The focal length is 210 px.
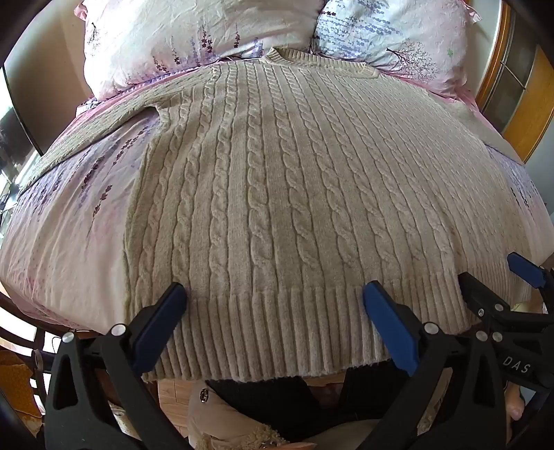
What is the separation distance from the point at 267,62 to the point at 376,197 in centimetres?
33.5

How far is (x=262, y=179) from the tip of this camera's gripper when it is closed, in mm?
68

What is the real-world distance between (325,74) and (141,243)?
0.350 metres

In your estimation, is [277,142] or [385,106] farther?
[385,106]

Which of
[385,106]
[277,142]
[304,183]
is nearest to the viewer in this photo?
[304,183]

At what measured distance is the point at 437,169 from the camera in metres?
0.167

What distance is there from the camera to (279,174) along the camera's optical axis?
0.147 m

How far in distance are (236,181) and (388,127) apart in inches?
7.13

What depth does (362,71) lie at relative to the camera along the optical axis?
12.38 inches

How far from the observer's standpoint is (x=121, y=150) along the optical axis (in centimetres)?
18.9

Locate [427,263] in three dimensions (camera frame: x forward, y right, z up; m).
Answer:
(0.112, 0.099, -0.025)

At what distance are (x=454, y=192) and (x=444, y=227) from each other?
57mm

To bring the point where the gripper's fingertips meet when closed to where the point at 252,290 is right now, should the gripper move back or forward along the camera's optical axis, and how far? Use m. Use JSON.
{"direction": "back", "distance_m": 0.025}

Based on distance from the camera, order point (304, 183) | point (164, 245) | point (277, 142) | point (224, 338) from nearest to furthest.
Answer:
point (224, 338)
point (164, 245)
point (304, 183)
point (277, 142)

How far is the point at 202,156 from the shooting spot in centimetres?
15.8

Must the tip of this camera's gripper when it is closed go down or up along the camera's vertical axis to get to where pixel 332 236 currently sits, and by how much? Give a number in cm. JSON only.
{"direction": "up", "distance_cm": 2.9}

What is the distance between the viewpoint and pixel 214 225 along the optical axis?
0.415 ft

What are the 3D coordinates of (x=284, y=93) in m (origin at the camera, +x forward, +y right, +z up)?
(0.225, 0.011, 0.163)

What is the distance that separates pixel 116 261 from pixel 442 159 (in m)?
0.324

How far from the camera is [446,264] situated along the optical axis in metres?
0.109

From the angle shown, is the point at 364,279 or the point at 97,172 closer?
the point at 364,279

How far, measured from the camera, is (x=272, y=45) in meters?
0.292

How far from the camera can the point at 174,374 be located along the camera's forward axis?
0.272ft

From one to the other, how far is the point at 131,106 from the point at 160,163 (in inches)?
8.04

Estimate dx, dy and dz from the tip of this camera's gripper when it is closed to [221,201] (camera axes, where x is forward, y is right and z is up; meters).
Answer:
(0.005, -0.035, 0.051)

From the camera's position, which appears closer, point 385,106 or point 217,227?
point 217,227

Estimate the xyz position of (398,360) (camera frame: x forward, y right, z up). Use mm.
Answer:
(61, 48, -53)
